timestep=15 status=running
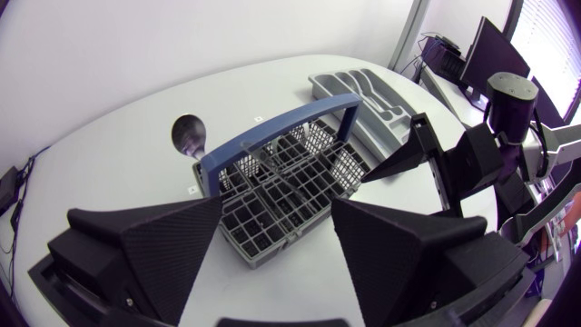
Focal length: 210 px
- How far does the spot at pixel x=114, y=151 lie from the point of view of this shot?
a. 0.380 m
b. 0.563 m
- a. 0.380 m
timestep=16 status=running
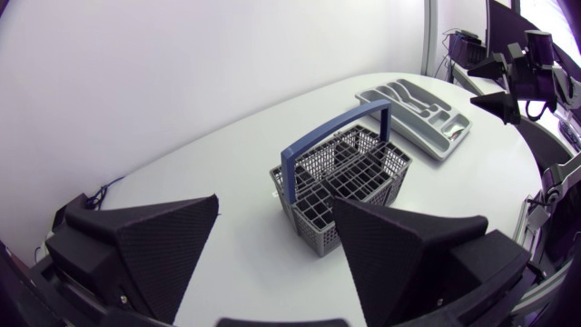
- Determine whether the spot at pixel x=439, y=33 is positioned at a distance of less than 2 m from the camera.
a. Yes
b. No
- a. Yes
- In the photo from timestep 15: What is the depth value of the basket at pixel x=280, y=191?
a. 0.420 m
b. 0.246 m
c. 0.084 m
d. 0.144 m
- b. 0.246 m
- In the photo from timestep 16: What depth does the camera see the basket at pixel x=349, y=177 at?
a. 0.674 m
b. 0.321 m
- b. 0.321 m
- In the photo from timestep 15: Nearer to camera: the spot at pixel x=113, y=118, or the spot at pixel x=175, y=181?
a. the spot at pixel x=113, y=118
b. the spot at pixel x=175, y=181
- b. the spot at pixel x=175, y=181
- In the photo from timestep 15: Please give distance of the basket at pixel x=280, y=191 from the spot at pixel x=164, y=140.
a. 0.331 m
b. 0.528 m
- a. 0.331 m
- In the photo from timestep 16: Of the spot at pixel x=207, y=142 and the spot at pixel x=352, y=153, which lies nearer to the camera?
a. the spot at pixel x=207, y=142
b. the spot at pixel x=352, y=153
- b. the spot at pixel x=352, y=153
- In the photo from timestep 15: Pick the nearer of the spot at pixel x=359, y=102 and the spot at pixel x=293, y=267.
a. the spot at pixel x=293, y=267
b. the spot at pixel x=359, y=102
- b. the spot at pixel x=359, y=102
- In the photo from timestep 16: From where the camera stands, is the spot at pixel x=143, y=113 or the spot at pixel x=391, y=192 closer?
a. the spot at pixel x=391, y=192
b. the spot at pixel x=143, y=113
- a. the spot at pixel x=391, y=192
